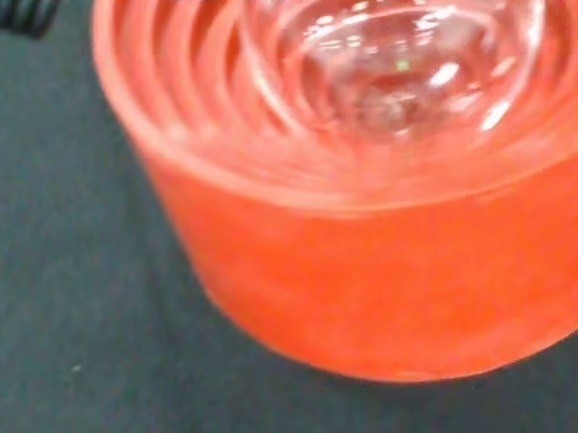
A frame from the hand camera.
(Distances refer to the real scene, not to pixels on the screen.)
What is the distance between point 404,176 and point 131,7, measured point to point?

~0.056 m

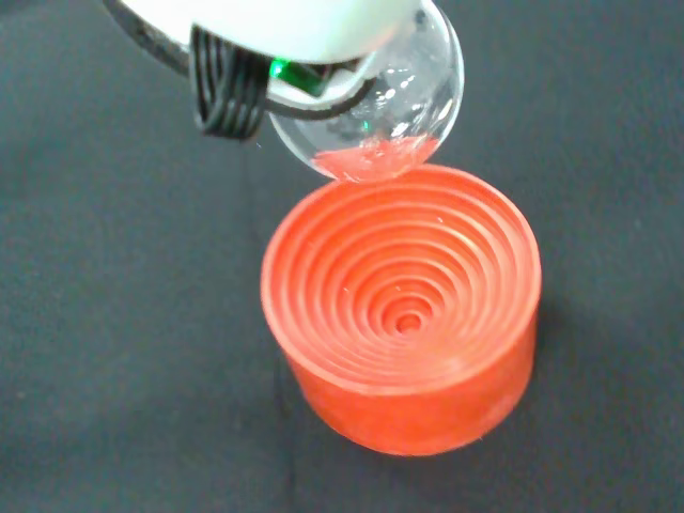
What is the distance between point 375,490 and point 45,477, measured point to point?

~0.126 m

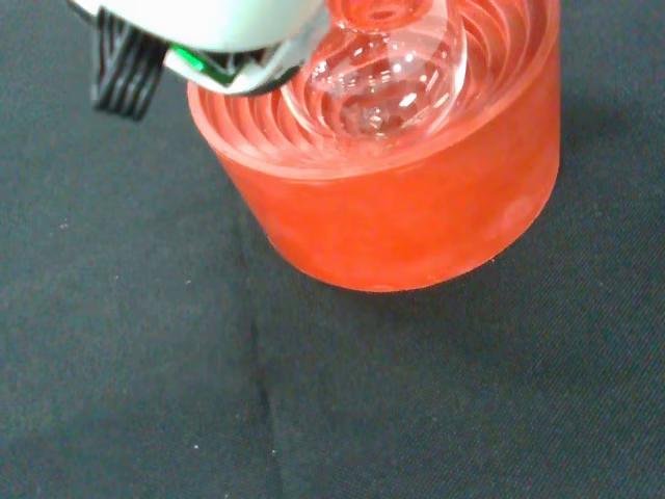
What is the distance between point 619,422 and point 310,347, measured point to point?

~0.076 m

